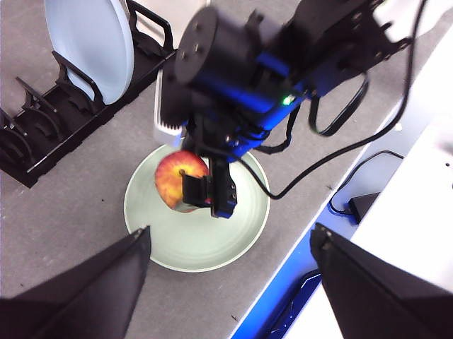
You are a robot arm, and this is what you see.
1. how do i move the hand so it points straight at the green plate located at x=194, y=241, left/right and up/down
Answer in inches. Tell me briefly.
Translate 2.0 inches to the left and 6.8 inches down.
2. Looking down from my wrist, is the apple off to my left? (Y/N)
Y
3. Given the gripper's current pointing direction, how far ahead of the fingertips is the green plate? Answer in inches. Tell me briefly.
Roughly 10.2 inches.
4. What is the projected distance from the fingertips to the apple along the approach direction? Answer in inches. Tell me briefly.
7.2 inches more.
